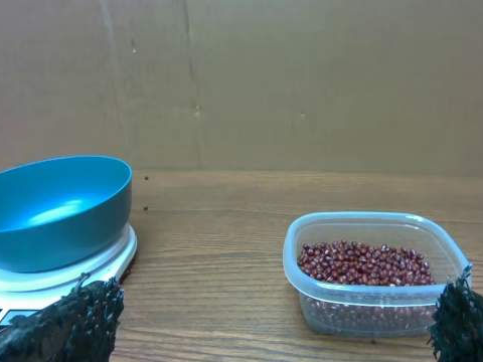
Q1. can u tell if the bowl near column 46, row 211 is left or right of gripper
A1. Left.

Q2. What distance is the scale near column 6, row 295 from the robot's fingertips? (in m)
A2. 0.344 meters.

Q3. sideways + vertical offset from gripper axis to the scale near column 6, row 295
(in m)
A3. Left by 0.262 meters, then down by 0.156 meters.

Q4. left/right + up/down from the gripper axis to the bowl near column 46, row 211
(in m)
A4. Left by 0.293 meters, then down by 0.131 meters.

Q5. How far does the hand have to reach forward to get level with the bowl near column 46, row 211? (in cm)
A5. 27.3 centimeters.

